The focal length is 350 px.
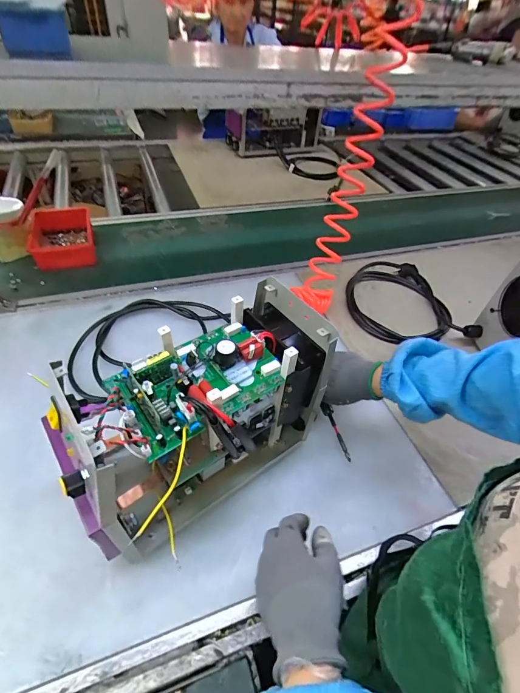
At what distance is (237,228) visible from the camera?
1043 millimetres

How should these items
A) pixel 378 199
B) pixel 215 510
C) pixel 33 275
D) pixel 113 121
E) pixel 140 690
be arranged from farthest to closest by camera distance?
pixel 113 121
pixel 378 199
pixel 33 275
pixel 215 510
pixel 140 690

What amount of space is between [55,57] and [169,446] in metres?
0.608

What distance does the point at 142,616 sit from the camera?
1.313 ft

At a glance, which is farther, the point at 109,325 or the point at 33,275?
the point at 33,275

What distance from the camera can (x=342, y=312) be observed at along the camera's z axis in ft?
2.629

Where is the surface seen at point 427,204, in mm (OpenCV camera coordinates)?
(585, -496, 1222)

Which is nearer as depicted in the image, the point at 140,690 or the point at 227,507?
the point at 140,690

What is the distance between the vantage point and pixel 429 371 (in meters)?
0.437

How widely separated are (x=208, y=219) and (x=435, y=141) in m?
1.362

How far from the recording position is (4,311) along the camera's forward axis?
70.8cm

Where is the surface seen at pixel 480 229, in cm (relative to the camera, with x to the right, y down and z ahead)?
(68.3, -36.3, 108.5)

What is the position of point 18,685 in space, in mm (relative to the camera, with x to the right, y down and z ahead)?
(-244, 342, 353)

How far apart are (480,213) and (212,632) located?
1.330 m

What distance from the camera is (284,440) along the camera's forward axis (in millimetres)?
548

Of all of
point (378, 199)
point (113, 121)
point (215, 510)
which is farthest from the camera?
point (113, 121)

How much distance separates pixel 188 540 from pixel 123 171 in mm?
2385

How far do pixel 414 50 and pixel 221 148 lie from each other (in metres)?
0.816

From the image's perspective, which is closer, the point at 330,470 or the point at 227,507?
the point at 227,507

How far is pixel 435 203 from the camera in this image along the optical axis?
3.999 feet

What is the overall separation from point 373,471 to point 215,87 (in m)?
0.694

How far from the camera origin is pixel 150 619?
398 millimetres

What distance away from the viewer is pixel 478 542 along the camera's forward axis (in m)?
0.221
